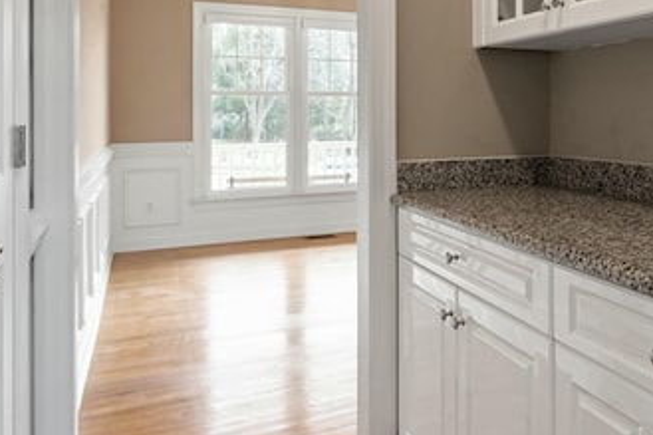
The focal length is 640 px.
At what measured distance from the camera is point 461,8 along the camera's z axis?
2072 millimetres

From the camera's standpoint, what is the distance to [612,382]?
1074 mm

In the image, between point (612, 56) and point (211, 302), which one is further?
point (211, 302)

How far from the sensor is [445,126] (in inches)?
83.4

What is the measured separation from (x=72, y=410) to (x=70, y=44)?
0.98 metres

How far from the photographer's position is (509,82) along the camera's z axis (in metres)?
2.16

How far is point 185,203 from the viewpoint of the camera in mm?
5886

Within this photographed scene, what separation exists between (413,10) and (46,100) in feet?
3.56

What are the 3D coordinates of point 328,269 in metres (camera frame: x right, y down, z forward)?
(0.04, 0.37, 4.92)

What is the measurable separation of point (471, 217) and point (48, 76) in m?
1.16

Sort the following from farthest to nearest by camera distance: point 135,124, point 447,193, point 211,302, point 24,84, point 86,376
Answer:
1. point 135,124
2. point 211,302
3. point 86,376
4. point 447,193
5. point 24,84

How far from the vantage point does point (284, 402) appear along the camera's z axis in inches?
109

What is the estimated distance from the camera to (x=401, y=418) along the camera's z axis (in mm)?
2111

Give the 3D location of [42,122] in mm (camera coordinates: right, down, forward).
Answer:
(-718, -258, 1805)

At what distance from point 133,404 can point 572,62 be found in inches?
86.0

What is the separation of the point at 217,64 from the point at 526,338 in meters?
5.06

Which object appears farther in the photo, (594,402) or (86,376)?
(86,376)

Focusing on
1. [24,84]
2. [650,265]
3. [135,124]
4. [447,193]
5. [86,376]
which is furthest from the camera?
[135,124]

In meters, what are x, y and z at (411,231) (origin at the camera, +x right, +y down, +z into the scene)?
(0.27, 0.04, 1.95)

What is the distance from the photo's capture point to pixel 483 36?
204cm

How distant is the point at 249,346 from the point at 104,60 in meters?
2.66

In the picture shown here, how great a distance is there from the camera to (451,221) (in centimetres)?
164

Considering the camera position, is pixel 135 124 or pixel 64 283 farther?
pixel 135 124
